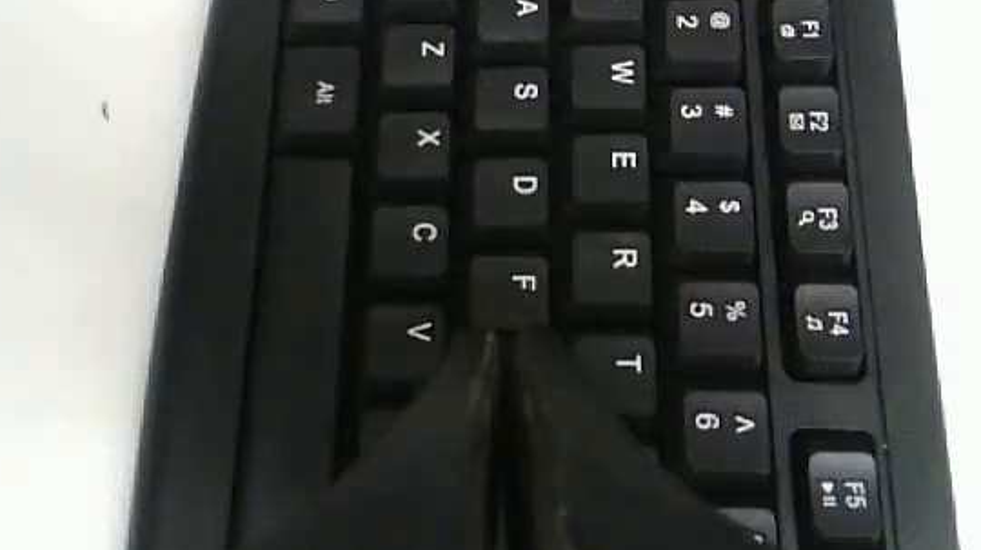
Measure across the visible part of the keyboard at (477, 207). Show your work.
Actual size: about 14.2 cm
Edge pixels: (181, 186), (918, 239)
Size in the image = sqrt((918 - 181)^2 + (239 - 186)^2) = 739 px
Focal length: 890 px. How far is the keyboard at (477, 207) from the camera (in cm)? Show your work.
Depth = focal length * actual size / size in the image = 890 * 14.2 / 739 = 17.1 cm
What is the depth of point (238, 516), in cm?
15.8
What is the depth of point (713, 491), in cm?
15.4
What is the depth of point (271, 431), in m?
0.16
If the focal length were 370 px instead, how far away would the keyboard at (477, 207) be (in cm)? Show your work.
Depth = focal length * actual size / size in the image = 370 * 14.2 / 739 = 7.1 cm
